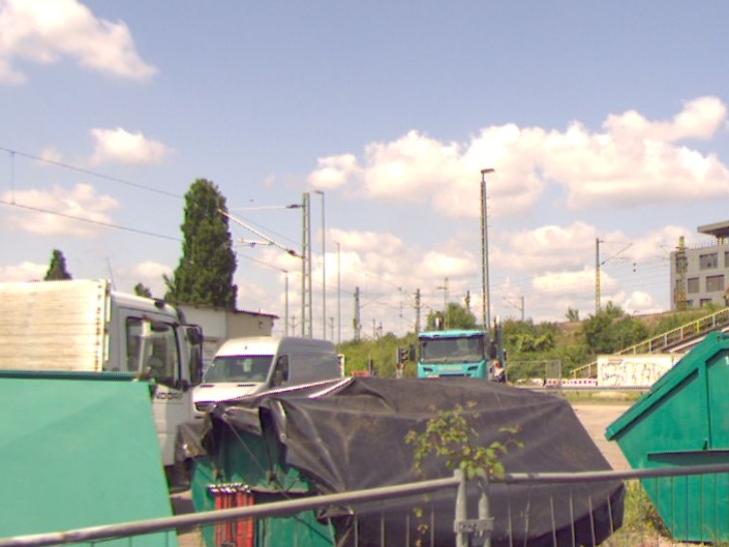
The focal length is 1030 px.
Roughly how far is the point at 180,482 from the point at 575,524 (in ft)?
21.7

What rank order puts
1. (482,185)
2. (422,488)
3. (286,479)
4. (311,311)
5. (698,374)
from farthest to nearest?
(482,185), (311,311), (698,374), (286,479), (422,488)

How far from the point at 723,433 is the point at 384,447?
4644mm

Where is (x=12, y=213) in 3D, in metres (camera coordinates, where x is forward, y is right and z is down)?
(2.08, -0.66, -0.10)

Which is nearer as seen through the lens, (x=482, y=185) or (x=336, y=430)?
(x=336, y=430)

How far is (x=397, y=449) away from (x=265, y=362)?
23.7 m

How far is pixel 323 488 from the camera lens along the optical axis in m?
5.57

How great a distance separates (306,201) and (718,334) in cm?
2714

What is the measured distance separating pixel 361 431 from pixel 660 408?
193 inches

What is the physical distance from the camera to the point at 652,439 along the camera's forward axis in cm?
970

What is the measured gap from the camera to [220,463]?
7.07m

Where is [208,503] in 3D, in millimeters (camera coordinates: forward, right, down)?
(7518, -1097, 1600)

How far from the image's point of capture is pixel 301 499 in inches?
235

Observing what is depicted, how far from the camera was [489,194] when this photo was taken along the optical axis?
145 ft

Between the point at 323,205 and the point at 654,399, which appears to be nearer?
the point at 654,399

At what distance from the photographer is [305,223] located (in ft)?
117

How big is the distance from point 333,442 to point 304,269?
3018 centimetres

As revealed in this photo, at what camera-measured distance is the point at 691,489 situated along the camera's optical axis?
30.4 ft

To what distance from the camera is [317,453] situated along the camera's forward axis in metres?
5.55

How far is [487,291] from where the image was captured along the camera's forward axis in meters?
43.9

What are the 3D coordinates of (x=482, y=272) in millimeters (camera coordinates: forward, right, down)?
(44049, 5157, -49)

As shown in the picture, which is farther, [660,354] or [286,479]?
[660,354]

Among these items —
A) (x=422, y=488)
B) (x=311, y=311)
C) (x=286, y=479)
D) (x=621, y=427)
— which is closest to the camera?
(x=422, y=488)
